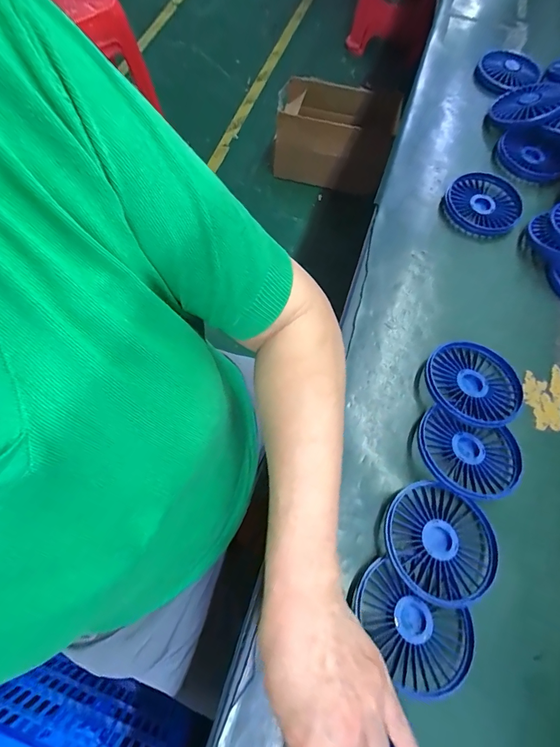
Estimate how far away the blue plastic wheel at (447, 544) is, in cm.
28.6
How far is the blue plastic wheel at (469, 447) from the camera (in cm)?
31.0
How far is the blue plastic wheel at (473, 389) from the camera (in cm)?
33.4
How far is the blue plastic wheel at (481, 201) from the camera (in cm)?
43.1
